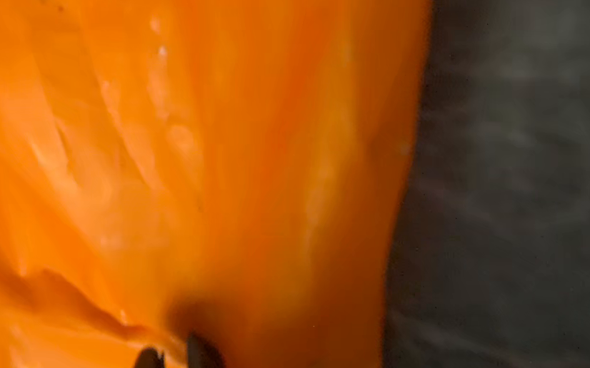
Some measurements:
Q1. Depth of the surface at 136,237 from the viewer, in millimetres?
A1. Around 92 millimetres.

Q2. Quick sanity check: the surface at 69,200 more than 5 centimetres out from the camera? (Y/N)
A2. Y.

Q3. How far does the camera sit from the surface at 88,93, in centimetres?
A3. Around 7.7 centimetres.

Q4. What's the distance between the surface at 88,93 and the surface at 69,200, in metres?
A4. Around 0.025 metres.

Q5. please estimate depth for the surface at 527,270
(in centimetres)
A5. Around 5.7 centimetres.

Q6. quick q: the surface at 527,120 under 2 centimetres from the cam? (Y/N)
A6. N.

